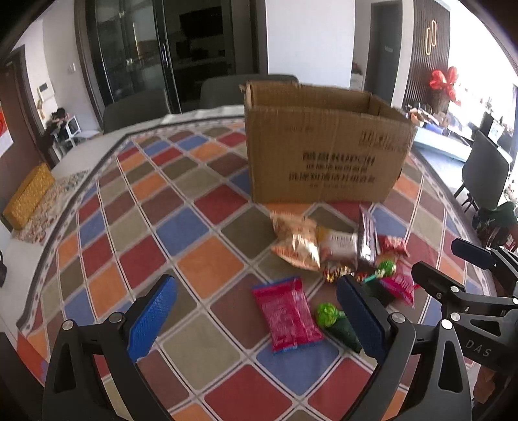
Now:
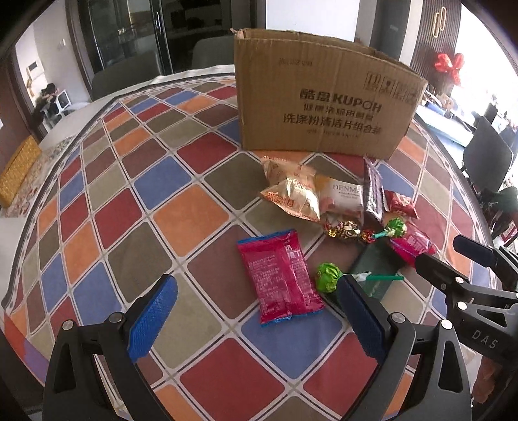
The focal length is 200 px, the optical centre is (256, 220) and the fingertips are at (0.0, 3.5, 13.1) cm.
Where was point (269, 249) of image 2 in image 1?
[278, 293]
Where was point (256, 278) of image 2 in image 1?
[268, 317]
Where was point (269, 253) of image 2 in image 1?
[278, 296]
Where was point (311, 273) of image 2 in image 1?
[312, 312]
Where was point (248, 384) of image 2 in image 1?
[262, 400]
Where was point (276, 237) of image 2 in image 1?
[284, 283]
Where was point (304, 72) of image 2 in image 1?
[306, 137]
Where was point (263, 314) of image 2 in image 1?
[274, 345]
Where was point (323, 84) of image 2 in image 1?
[323, 145]
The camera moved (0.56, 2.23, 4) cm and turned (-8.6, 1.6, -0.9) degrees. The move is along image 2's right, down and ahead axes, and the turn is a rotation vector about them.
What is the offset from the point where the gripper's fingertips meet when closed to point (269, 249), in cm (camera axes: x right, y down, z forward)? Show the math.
Same point in image 1: (278, 293)
Lens distortion: too large to triangulate
Depth by eye: about 17.3 cm
Right of the camera = (x - centre x) * depth / focal length = (269 - 256) * 17.3 / 200 = 1.1 cm
Down from the camera = (y - centre y) * depth / focal length = (249 - 220) * 17.3 / 200 = 2.5 cm
Offset = (right, down, depth) - fingertips = (1.1, 2.5, 17.3) - (0.0, 3.5, 13.1) = (1.1, -1.0, 4.2) cm
Between the fingers? no
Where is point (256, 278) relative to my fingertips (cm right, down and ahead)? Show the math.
Same point in image 1: (268, 317)
Lens distortion: small
Without the rotation = (268, 317) rotated by (8.6, -1.6, 0.9) degrees = (261, 282)
Parallax in x = 261 - 256 = 5 px, too small to triangulate
Depth by eye: about 15.8 cm
Right of the camera: about 0.0 cm
Down from the camera: about 4.8 cm
Offset = (right, down, depth) - fingertips = (0.0, 4.8, 15.8) - (0.0, 3.5, 13.1) = (0.0, 1.3, 2.7) cm
Between the fingers? no
